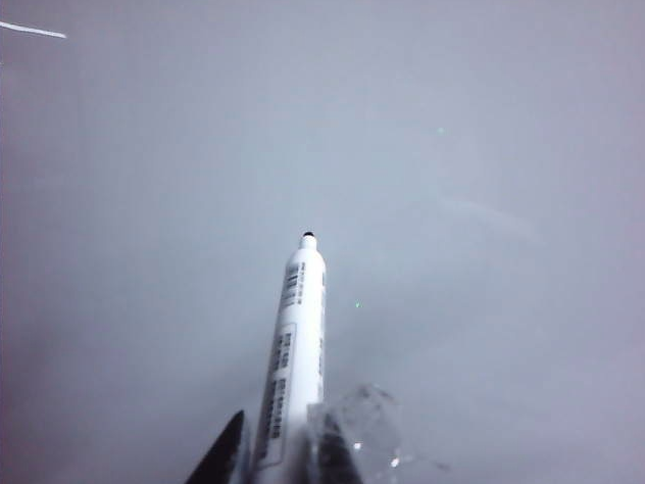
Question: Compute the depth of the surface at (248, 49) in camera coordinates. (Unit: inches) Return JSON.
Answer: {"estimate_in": 11.3}

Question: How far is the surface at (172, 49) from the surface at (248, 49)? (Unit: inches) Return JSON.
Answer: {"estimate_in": 2.1}

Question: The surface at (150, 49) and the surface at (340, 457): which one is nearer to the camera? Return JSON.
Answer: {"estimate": "surface at (340, 457)"}

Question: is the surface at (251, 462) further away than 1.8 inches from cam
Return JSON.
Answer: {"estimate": true}

